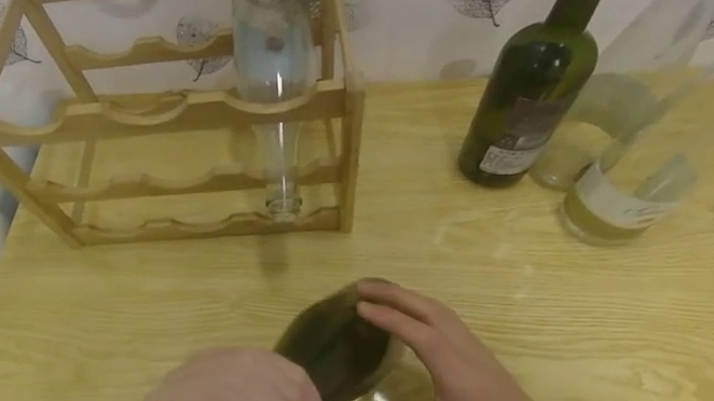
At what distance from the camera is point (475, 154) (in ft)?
1.967

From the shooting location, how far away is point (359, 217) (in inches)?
23.47

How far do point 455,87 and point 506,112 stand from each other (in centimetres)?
20.7

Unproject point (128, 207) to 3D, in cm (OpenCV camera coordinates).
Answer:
(-28.9, 1.0, 60.8)

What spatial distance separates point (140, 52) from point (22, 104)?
210 millimetres

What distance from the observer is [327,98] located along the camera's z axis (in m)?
0.382

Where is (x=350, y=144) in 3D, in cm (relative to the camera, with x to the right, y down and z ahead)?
(-0.7, -5.2, 43.6)

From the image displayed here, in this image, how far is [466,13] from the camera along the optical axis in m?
0.619

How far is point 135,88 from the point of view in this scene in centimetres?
86.4

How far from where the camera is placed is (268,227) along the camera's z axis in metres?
0.560

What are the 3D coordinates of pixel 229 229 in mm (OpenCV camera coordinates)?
(-140, 36, 549)

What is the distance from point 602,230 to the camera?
0.554 metres

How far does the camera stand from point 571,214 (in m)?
0.578

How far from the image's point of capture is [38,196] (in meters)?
0.441
